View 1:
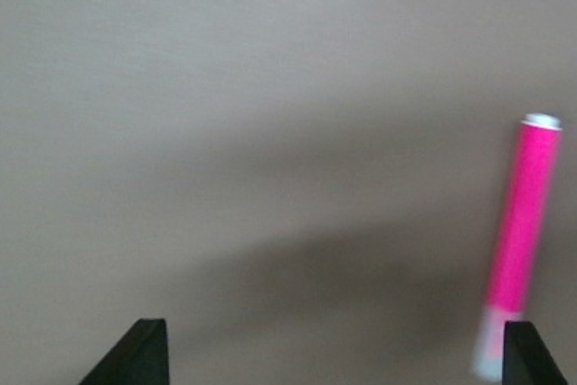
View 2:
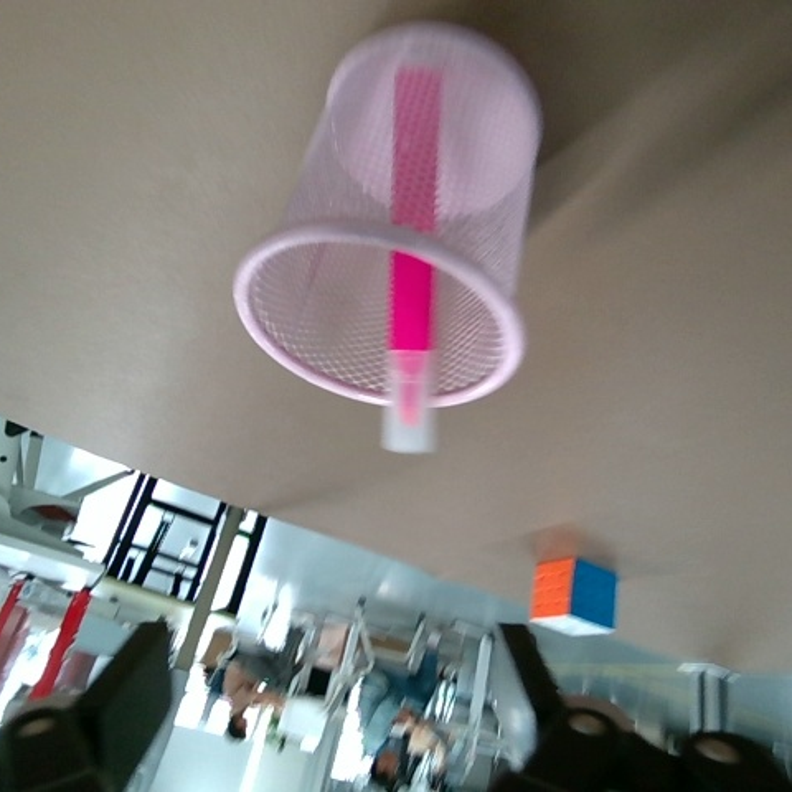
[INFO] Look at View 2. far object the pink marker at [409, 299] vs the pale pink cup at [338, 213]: The pink marker
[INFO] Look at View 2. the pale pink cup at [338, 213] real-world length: 128 mm
